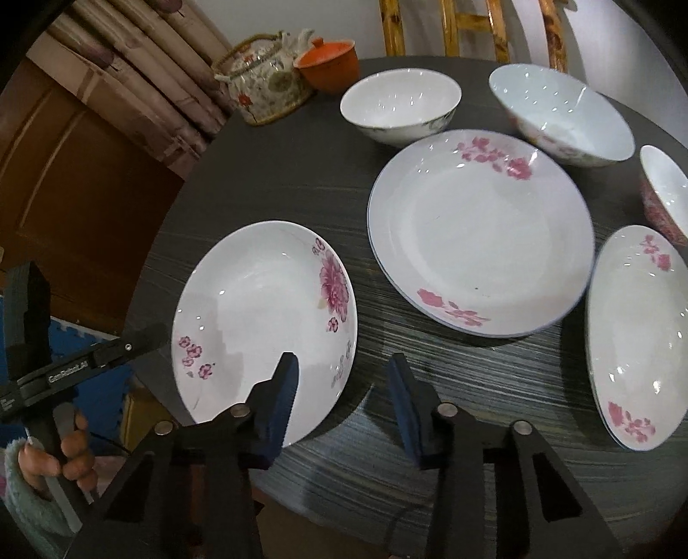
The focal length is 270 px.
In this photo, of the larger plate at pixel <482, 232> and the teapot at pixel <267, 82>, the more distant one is the teapot.
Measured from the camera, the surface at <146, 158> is 0.61 m away.
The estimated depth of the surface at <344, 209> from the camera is 0.23 m.
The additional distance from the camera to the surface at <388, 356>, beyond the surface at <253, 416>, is 0.10 m.
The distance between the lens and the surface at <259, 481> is 0.18 m.
